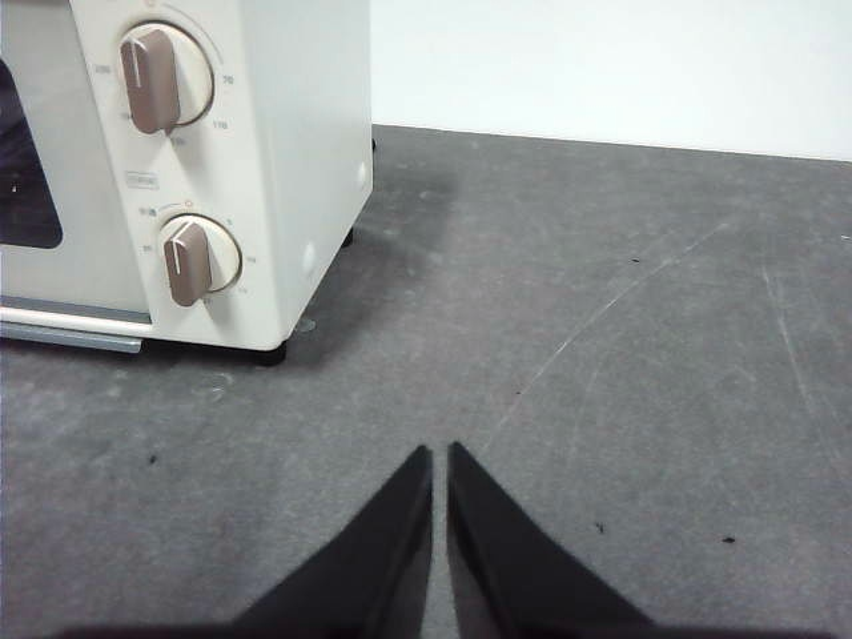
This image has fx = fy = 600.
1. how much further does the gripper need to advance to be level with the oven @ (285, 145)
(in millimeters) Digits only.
163
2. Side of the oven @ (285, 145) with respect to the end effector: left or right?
left
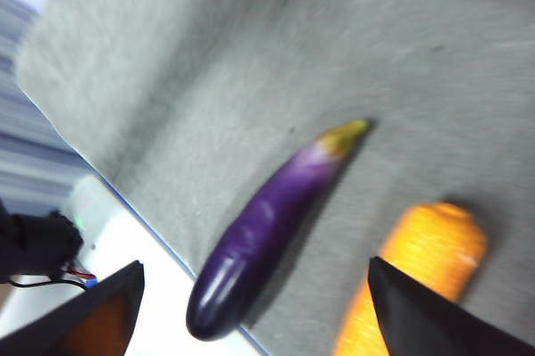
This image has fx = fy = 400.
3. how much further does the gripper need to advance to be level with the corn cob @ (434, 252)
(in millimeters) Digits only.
90
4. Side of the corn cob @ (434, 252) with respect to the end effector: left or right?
right
